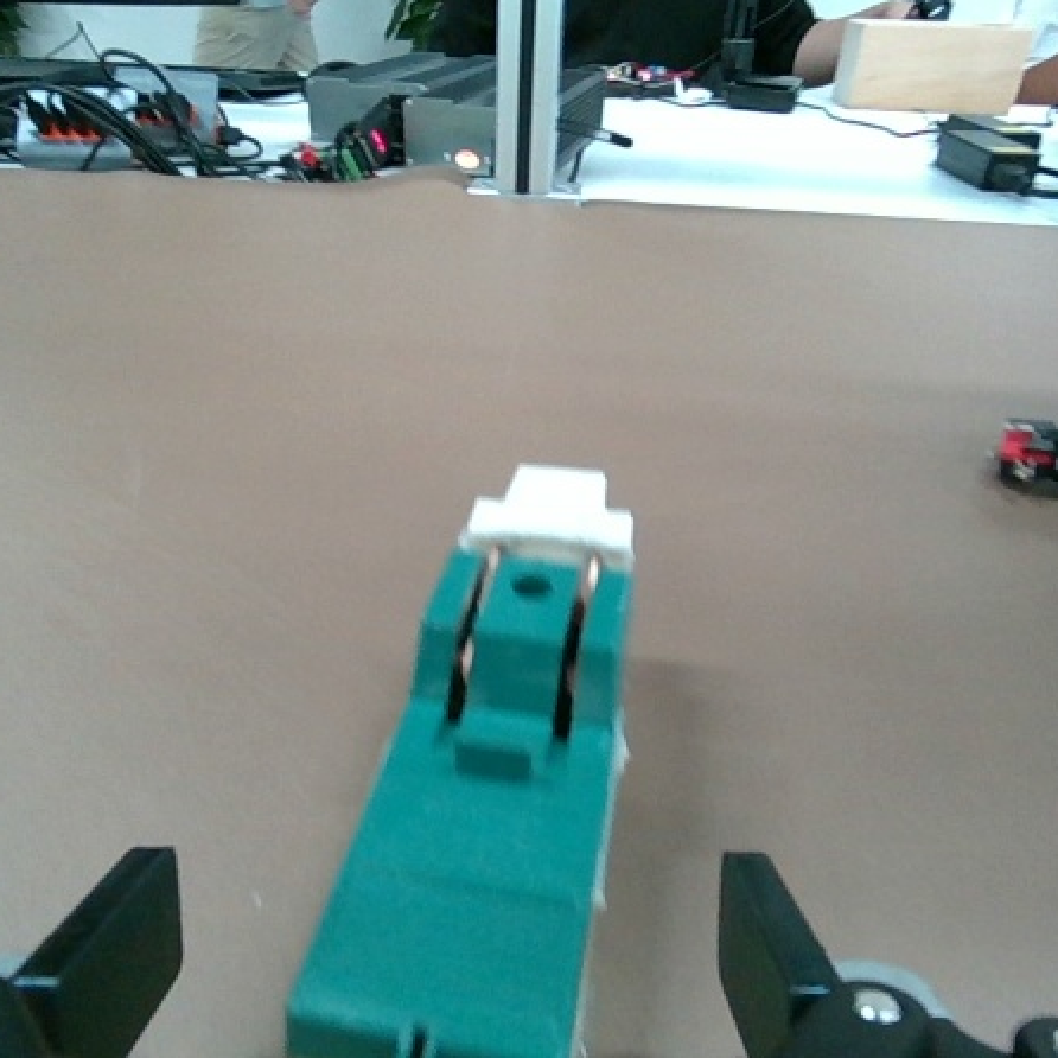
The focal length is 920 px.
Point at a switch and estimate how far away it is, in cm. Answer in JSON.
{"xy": [501, 833], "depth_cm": 16.4}
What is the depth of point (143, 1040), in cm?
16.3
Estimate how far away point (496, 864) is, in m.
0.158
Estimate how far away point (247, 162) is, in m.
0.761
